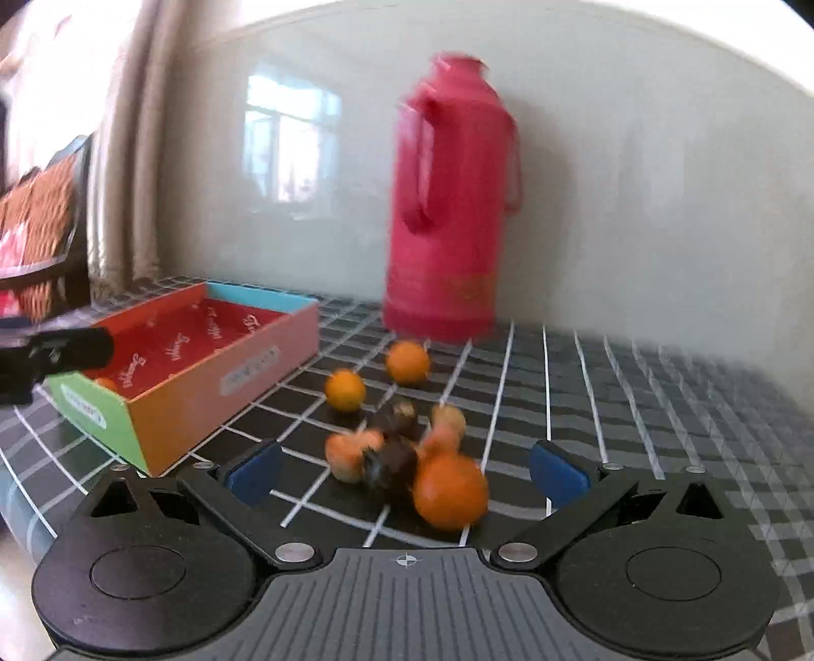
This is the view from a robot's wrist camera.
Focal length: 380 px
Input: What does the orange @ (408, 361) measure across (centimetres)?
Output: approx. 4.0 cm
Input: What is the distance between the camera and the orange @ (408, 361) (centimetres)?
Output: approx. 33.5 cm
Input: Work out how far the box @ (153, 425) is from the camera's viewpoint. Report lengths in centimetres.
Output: approx. 19.2 cm
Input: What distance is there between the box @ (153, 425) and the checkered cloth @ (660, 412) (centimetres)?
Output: approx. 42.9 cm
